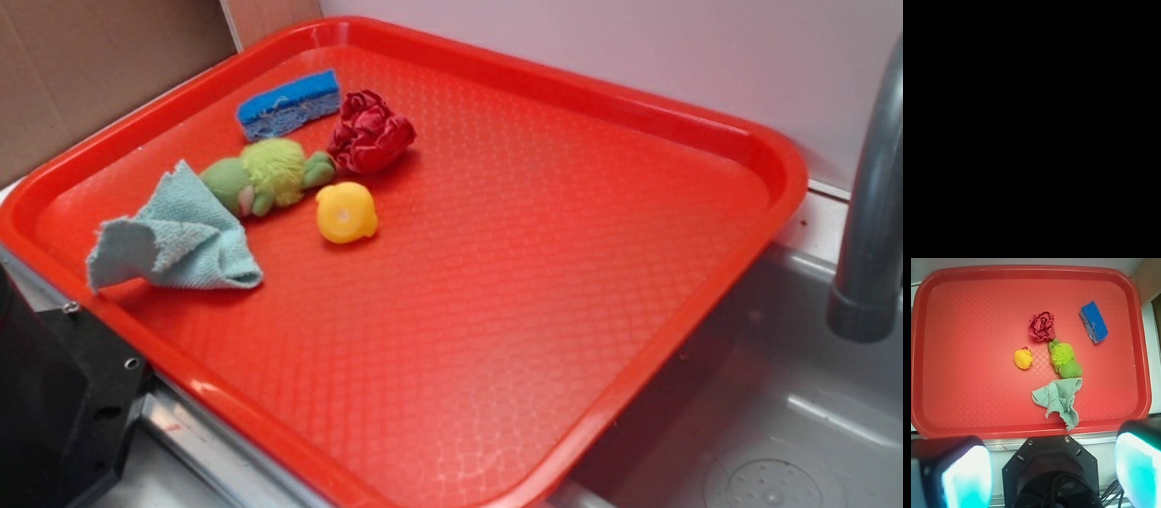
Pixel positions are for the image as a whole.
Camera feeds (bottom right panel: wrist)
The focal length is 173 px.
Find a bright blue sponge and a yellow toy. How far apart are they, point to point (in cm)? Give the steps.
Bright blue sponge: at (1094, 322), depth ≈ 29.2 cm
Yellow toy: at (1023, 358), depth ≈ 27.1 cm
Offset in the image plane ≈ 13.4 cm
Depth offset = 29.2 - 27.1 = 2.1 cm
Distance = sqrt(offset in the image plane^2 + depth offset^2) = sqrt(13.4^2 + 2.1^2) = 13.6 cm
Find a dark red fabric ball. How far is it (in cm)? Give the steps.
Pixel: (1041, 325)
Edges: (1040, 313), (1042, 341)
Span in pixels = sqrt((1042 - 1040)^2 + (341 - 313)^2) = 28 px
Actual span ≈ 4.5 cm
Depth = focal length * actual span / span in pixels = 173 * 4.5 / 28 = 27.8 cm
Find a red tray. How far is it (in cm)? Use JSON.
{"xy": [964, 336], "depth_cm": 28.8}
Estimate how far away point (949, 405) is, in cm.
27.4
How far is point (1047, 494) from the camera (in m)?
0.185
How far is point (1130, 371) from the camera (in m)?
0.314
